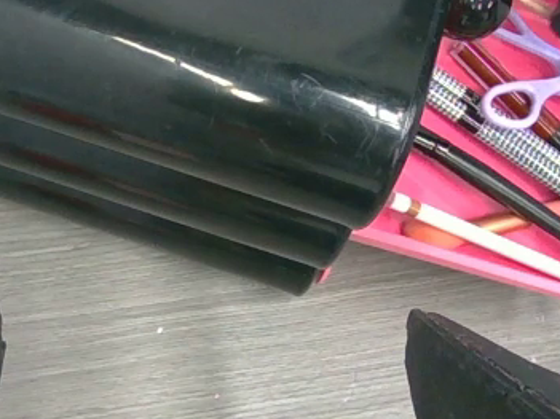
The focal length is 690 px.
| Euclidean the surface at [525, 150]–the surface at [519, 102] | 26 mm |
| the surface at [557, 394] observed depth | 97 mm |
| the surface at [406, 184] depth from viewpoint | 330 mm |
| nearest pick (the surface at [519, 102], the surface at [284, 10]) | The surface at [284, 10] |
